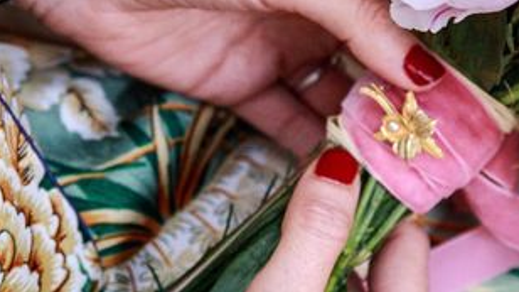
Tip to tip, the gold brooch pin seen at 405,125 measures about 4 centimeters.
